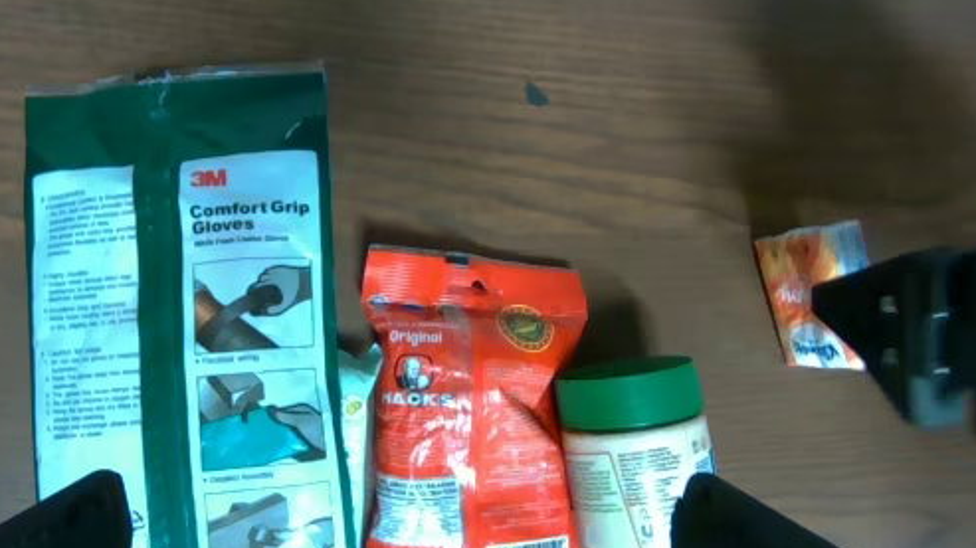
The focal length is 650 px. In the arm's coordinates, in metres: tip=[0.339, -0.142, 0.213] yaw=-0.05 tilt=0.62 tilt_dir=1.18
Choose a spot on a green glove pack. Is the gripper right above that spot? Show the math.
Green glove pack: at (187, 396)
Spot straight below the gripper: (294, 413)
Gap right in the picture ≈ -0.043 m
Gap up in the picture ≈ 0.006 m
Picture right, in the arm's axes = (cos(yaw), sin(yaw)) = (cos(-0.05), sin(-0.05)) = (0.999, -0.050)
Picture up, in the arm's axes = (-sin(yaw), cos(yaw)) = (0.050, 0.999)
Move = gap right × picture right + gap up × picture up = -0.043 × (0.999, -0.050) + 0.006 × (0.050, 0.999) = (-0.043, 0.008) m
Target = tip + move = (0.339, -0.142) + (-0.043, 0.008) = (0.296, -0.134) m
Length of the move = √((-0.043)² + 0.008²) = 0.044 m
Lined up (within 0.02 m)? 0.044 ≥ 0.02, so no
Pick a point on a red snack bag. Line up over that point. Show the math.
Red snack bag: at (478, 319)
Spot straight below the gripper: (294, 413)
Gap right in the picture ≈ 0.085 m
Gap up in the picture ≈ 0.041 m
Picture right, in the arm's axes = (cos(yaw), sin(yaw)) = (cos(-0.05), sin(-0.05)) = (0.999, -0.050)
Picture up, in the arm's axes = (-sin(yaw), cos(yaw)) = (0.050, 0.999)
Move = gap right × picture right + gap up × picture up = 0.085 × (0.999, -0.050) + 0.041 × (0.050, 0.999) = (0.087, 0.037) m
Target = tip + move = (0.339, -0.142) + (0.087, 0.037) = (0.426, -0.105) m
Length of the move = √(0.087² + 0.037²) = 0.095 m
Lined up to begin with (within 0.02 m)? 0.095 ≥ 0.02, so no
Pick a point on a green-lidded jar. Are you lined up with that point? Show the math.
Green-lidded jar: at (632, 402)
Spot straight below the gripper: (294, 413)
Gap right in the picture ≈ 0.146 m
Gap up in the picture ≈ 0.003 m
Picture right, in the arm's axes = (cos(yaw), sin(yaw)) = (cos(-0.05), sin(-0.05)) = (0.999, -0.050)
Picture up, in the arm's axes = (-sin(yaw), cos(yaw)) = (0.050, 0.999)
Move = gap right × picture right + gap up × picture up = 0.146 × (0.999, -0.050) + 0.003 × (0.050, 0.999) = (0.146, -0.004) m
Target = tip + move = (0.339, -0.142) + (0.146, -0.004) = (0.485, -0.146) m
Length of the move = √(0.146² + (-0.004)²) = 0.146 m
Lined up (within 0.02 m)? 0.146 ≥ 0.02, so no
